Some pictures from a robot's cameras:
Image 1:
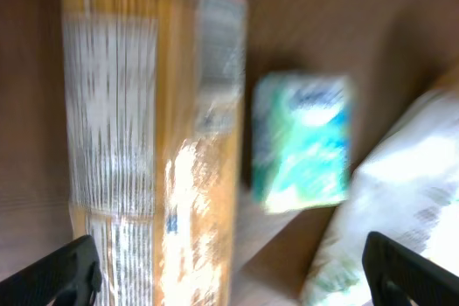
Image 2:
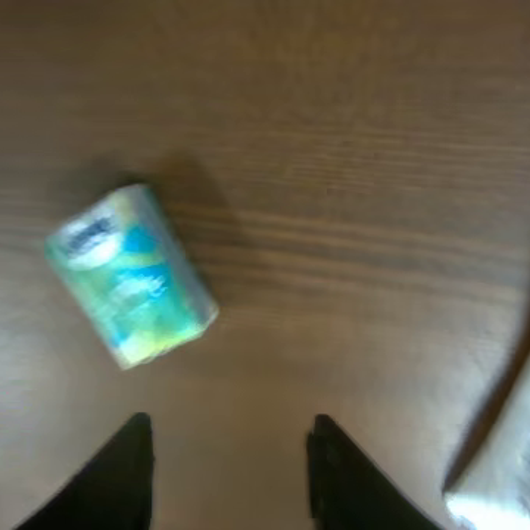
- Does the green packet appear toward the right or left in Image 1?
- Right.
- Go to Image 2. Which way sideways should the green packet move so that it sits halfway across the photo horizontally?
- Right.
